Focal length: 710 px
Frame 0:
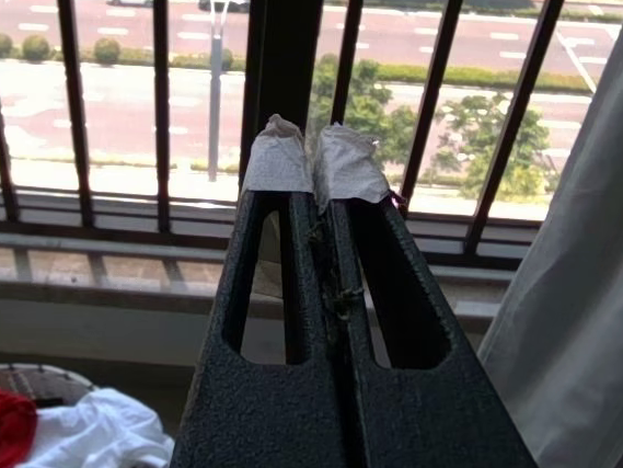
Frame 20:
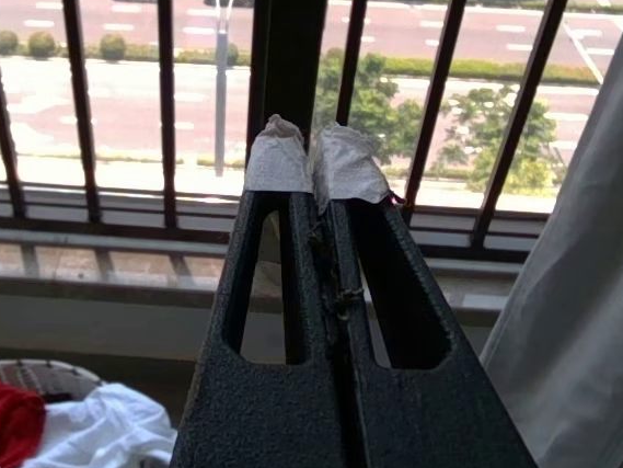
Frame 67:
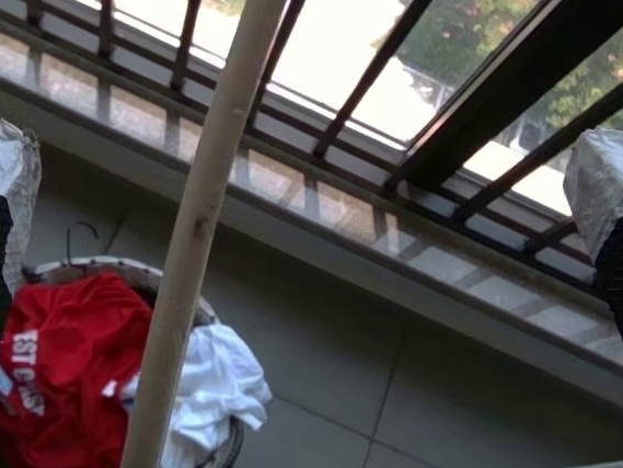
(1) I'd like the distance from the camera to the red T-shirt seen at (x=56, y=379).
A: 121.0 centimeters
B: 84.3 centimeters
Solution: B
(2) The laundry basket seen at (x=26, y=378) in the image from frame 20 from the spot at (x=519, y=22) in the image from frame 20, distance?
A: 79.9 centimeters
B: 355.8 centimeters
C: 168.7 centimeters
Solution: A
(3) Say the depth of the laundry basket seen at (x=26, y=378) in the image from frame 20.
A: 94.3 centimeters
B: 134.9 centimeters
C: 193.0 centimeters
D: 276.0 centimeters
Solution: A
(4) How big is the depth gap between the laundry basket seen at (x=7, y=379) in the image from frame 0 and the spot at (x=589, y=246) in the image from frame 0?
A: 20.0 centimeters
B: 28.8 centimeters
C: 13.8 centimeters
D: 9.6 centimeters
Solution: B
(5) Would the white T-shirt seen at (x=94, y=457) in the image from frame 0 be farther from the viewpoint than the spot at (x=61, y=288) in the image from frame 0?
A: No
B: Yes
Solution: A
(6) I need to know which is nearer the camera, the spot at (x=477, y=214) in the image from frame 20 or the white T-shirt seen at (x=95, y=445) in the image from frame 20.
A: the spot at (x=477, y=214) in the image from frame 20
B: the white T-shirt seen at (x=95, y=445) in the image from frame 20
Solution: B
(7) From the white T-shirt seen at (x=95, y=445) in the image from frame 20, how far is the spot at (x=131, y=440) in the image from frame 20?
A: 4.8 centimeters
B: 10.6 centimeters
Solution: A
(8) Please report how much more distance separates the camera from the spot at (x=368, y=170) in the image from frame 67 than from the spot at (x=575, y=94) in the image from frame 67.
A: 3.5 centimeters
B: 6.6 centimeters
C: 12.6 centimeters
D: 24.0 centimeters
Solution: D
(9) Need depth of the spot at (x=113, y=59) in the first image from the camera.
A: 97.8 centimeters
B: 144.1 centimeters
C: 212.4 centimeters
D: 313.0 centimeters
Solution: A
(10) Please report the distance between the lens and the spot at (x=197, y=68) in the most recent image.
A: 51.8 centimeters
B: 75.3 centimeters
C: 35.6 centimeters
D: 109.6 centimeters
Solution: D
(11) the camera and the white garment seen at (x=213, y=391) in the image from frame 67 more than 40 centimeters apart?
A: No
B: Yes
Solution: B
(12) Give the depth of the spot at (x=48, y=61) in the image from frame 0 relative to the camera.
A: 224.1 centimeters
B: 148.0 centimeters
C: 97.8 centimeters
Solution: C
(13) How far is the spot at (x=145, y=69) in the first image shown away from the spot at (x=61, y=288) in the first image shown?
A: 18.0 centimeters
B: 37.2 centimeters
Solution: B
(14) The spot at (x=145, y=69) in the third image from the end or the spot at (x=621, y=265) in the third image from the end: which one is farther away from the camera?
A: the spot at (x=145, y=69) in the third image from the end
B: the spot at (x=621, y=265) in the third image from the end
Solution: A
